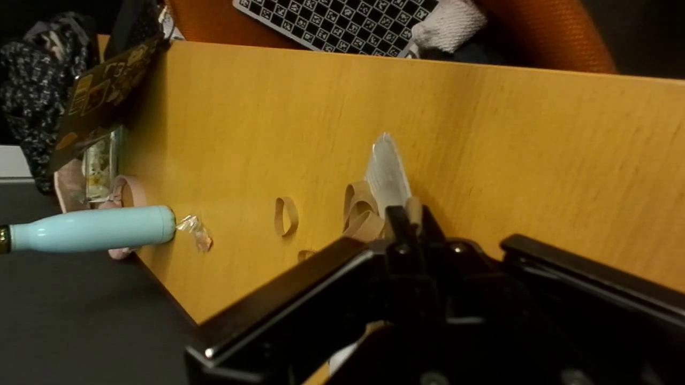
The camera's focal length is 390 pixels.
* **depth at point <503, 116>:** 12 inches
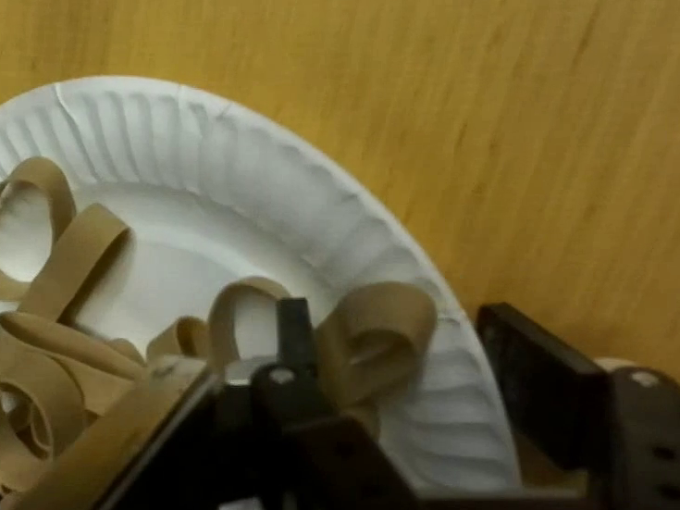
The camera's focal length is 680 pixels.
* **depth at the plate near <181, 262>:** 7 inches
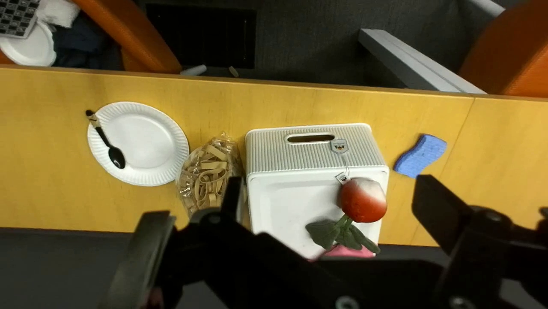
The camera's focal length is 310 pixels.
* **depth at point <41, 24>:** 30 inches
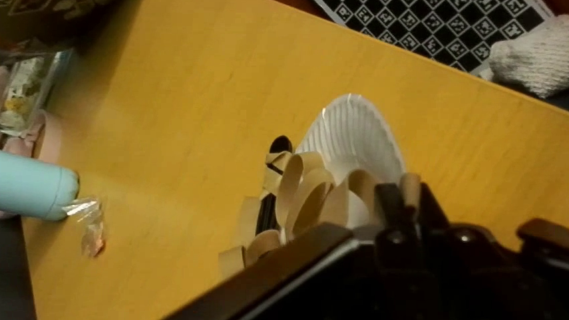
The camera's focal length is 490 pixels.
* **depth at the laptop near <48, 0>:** 25 inches
